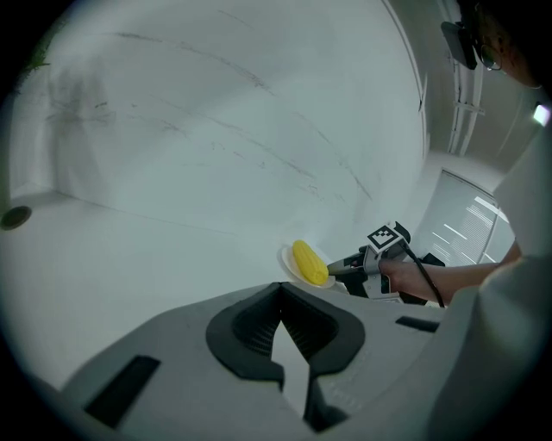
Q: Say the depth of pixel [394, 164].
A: Roughly 601mm.
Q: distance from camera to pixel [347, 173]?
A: Estimated at 413mm.
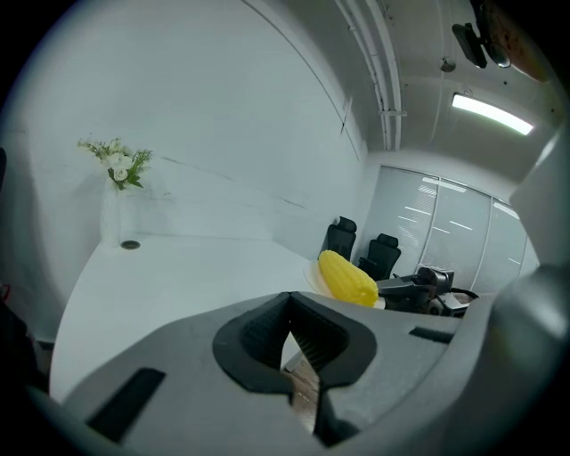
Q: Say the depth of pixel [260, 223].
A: Roughly 879mm.
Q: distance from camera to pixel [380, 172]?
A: Estimated at 2210mm.
